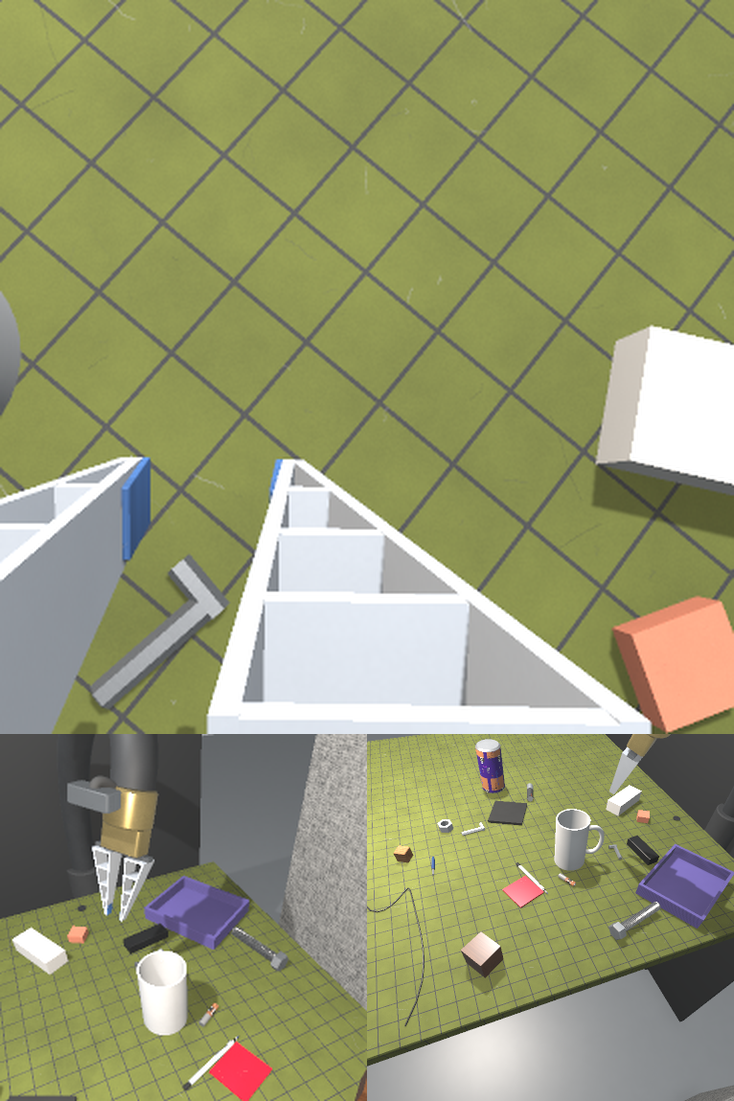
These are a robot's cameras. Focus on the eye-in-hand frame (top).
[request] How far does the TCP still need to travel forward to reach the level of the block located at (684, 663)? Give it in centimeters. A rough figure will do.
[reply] Around 12 centimeters to go.
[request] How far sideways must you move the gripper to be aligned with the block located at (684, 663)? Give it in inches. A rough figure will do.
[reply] My estimate is 5 inches to the right.
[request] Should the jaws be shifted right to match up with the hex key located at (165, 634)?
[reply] nope
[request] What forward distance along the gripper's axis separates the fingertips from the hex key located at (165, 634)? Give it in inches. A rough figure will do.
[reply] Still 4 inches.
